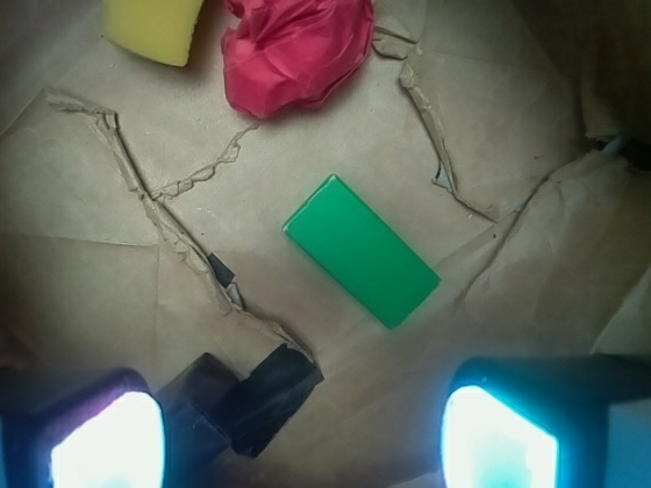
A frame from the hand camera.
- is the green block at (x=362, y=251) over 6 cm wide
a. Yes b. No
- b
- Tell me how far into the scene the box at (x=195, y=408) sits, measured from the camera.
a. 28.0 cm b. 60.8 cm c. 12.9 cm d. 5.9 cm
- c
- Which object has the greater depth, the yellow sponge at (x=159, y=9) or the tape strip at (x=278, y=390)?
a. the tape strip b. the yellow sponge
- a
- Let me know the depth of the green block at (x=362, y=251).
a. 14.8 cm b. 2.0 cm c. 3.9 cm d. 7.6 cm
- a
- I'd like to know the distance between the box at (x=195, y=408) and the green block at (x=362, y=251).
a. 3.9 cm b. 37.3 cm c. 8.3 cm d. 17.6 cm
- c
